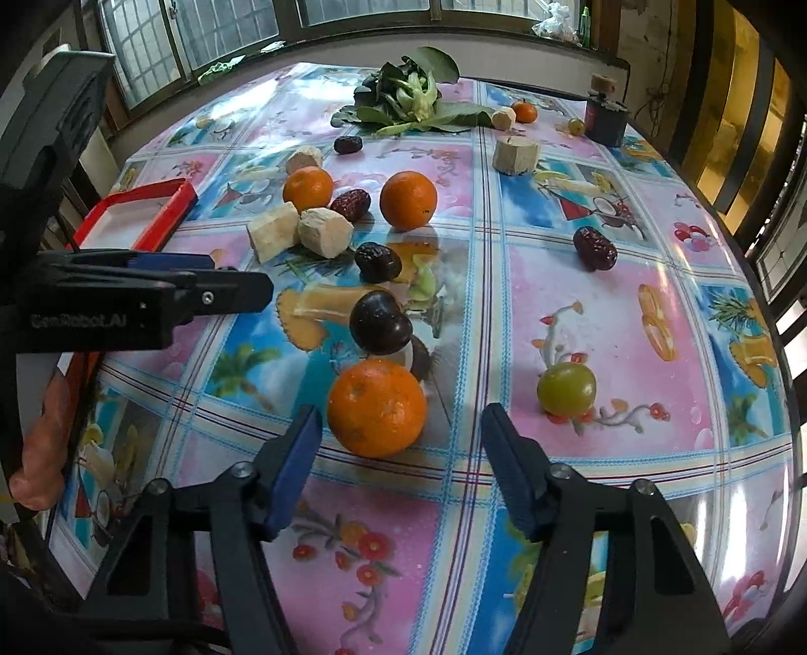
object width the orange seen at (377, 401) - 33 mm
the orange seen at (377, 401) range from camera - 96 mm
measured distance the orange seen at (377, 401) to the green fruit seen at (567, 387) - 71 mm
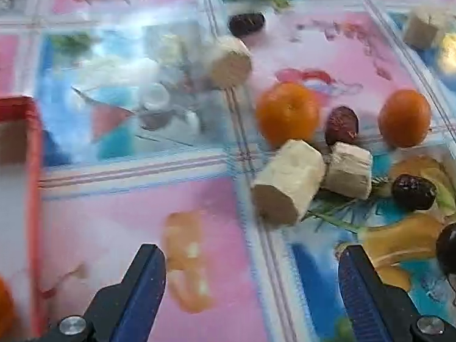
object width the pale cut sugarcane chunk seen at (285, 189) - 27 mm
the pale cut sugarcane chunk seen at (285, 189) range from camera - 170 mm
